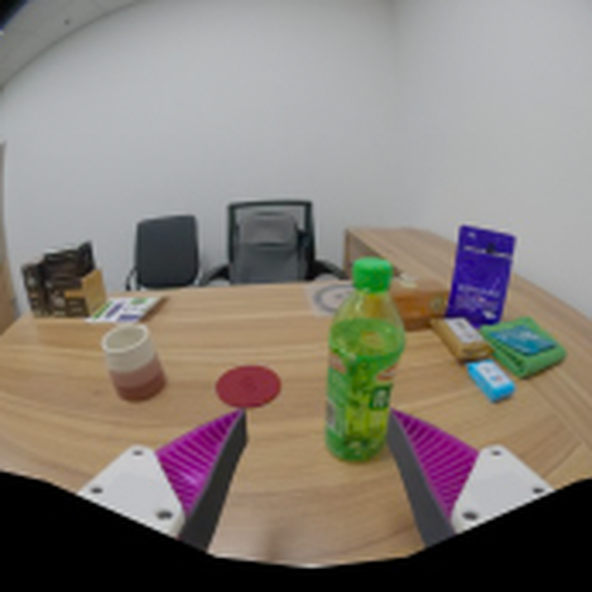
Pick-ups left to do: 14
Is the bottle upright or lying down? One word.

Upright

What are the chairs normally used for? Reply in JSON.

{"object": "chair", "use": "sitting"}

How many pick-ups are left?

There are 14 pick-ups left to do.

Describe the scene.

A gripper with magenta ribbed fingers reaches over a wooden table in a plain, white-walled room. On the table are a two-tone cup, a red disc, a green drink bottle and several packets and boxes. Two office chairs stand behind it.

Looking at this photo, is pixel x=419, y=241 farther from the camera than pixel x=135, y=470? Write 1 for yes and 0 for no.

1

